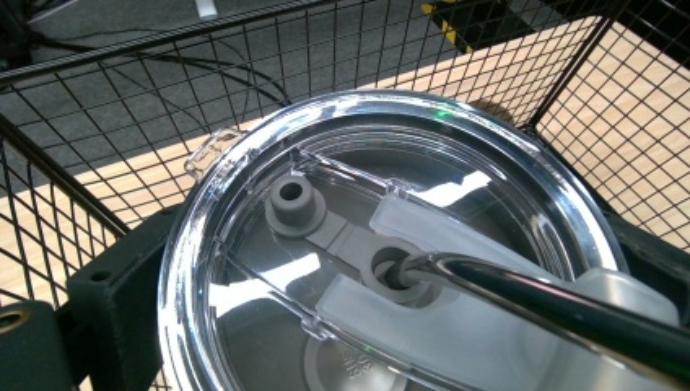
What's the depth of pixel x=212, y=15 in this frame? Around 1.367 m.
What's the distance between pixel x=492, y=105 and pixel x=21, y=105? Around 1.433 m.
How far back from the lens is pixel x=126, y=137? Around 1.072 m.
